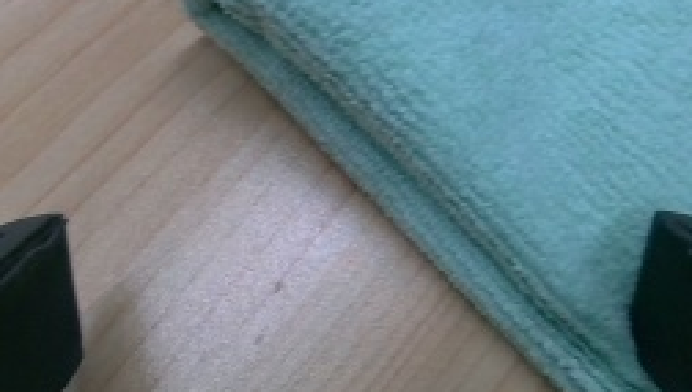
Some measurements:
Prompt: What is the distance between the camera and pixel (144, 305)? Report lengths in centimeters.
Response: ~10.1 cm

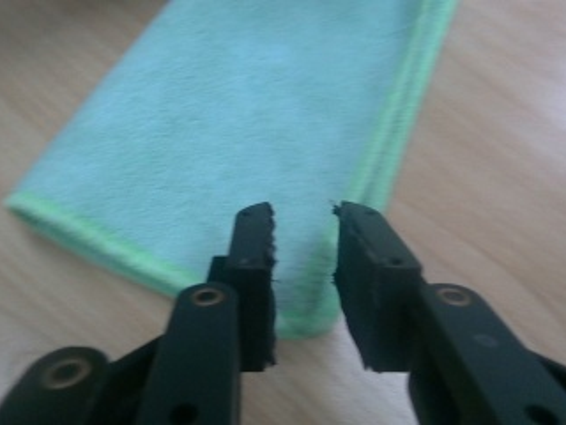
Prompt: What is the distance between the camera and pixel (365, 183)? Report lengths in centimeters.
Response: ~15.5 cm

